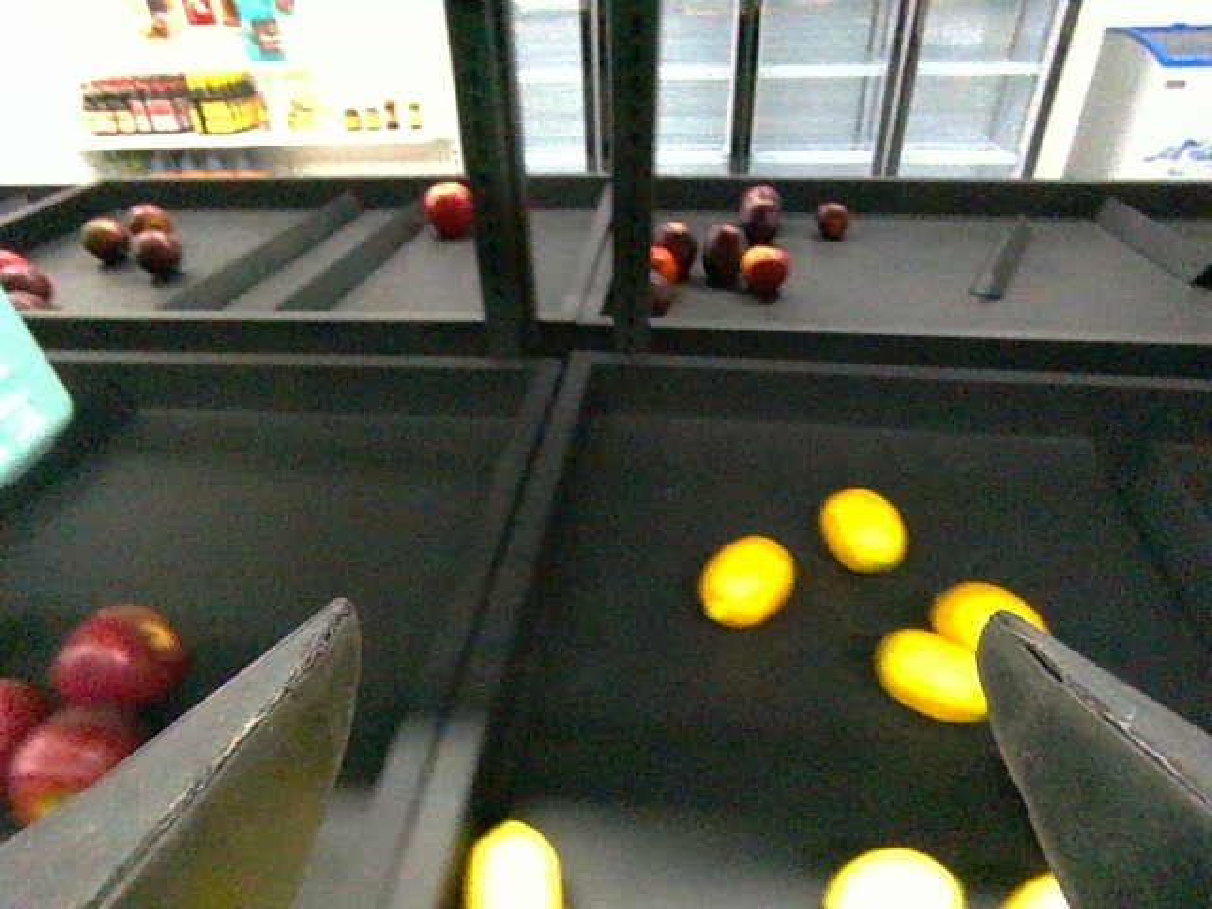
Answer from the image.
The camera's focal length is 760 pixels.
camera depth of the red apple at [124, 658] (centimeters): 54
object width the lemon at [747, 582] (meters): 0.09
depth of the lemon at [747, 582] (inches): 24
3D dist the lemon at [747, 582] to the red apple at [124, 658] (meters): 0.47
